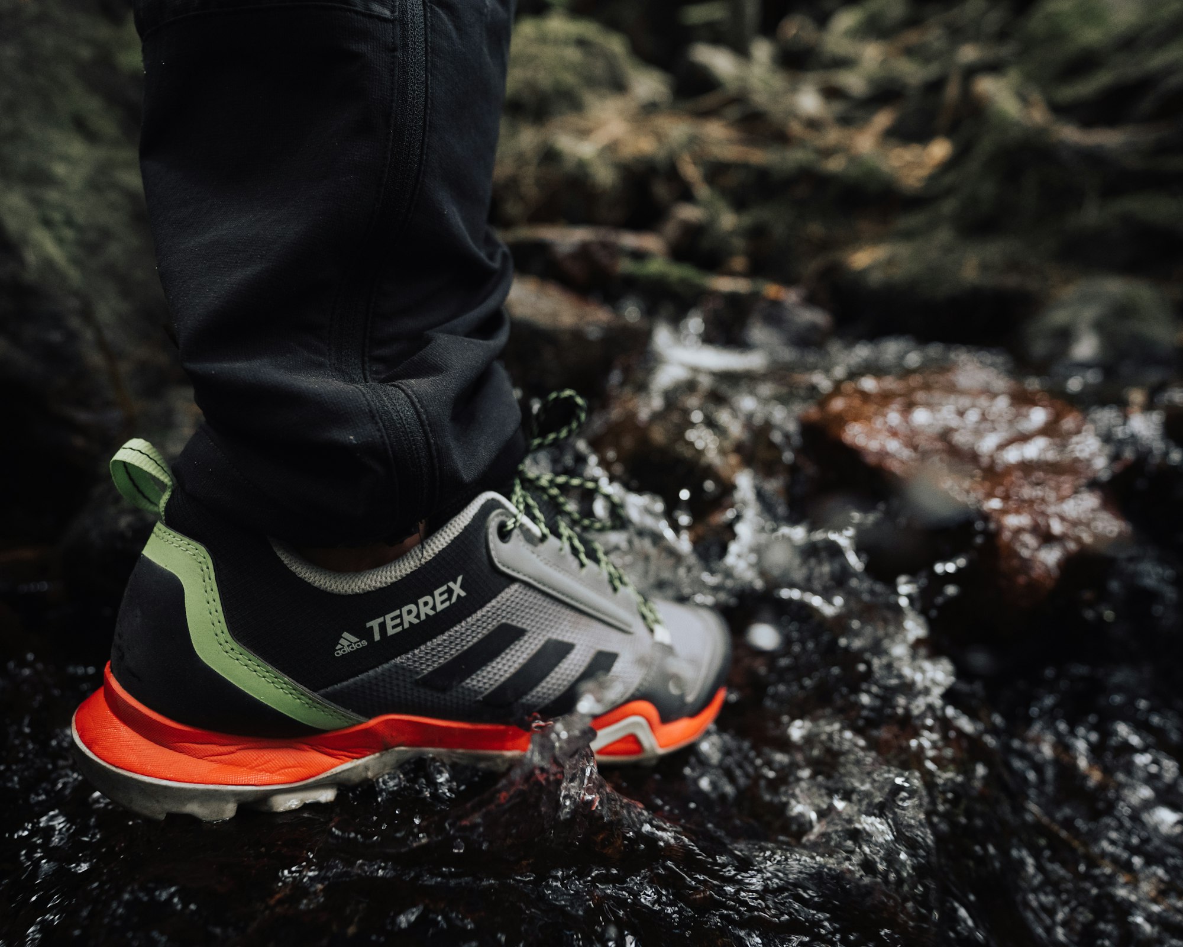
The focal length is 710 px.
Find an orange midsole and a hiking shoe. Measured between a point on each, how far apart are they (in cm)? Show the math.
Orange midsole: at (320, 749), depth ~ 30.5 cm
Hiking shoe: at (380, 654), depth ~ 30.1 cm
Offset in the image plane ~ 5.0 cm
Depth offset = 30.5 - 30.1 = 0.4 cm
Distance = sqrt(offset in the image plane**2 + depth offset**2) = sqrt(5.0**2 + 0.4**2) = 5.0 cm
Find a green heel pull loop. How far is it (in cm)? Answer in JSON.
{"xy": [142, 476], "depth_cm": 29.6}
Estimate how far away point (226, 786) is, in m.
0.284
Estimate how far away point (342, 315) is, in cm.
25.9
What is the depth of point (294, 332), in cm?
25.3
